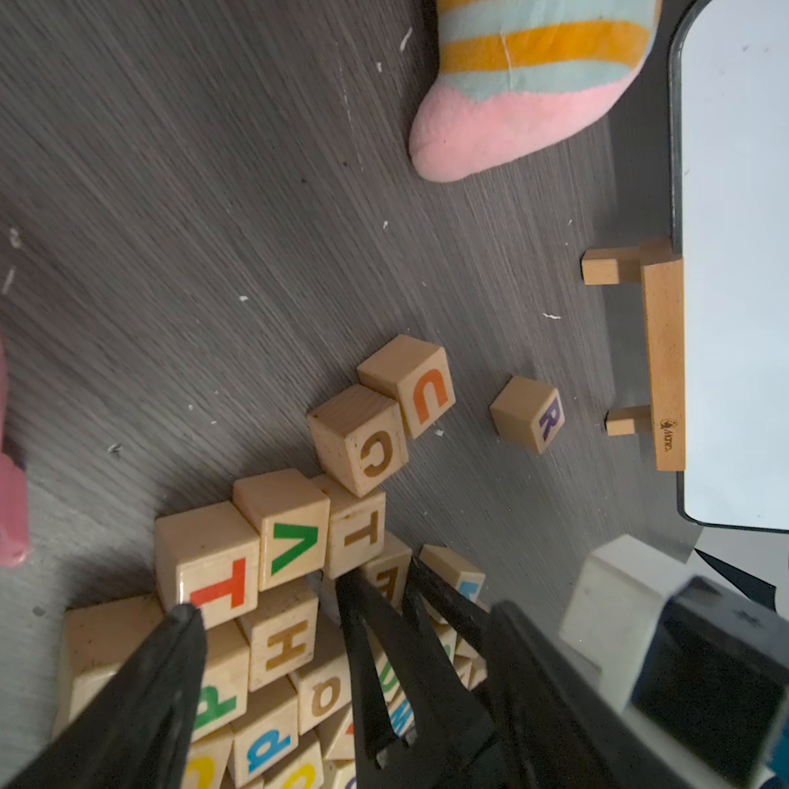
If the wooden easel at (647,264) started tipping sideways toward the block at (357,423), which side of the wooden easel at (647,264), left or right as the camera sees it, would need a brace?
left
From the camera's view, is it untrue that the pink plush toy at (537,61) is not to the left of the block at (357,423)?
no
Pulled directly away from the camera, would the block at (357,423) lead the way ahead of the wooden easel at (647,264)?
no
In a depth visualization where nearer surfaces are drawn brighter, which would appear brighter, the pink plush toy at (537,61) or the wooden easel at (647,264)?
the pink plush toy
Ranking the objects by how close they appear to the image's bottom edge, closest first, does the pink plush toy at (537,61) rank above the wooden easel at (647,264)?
no
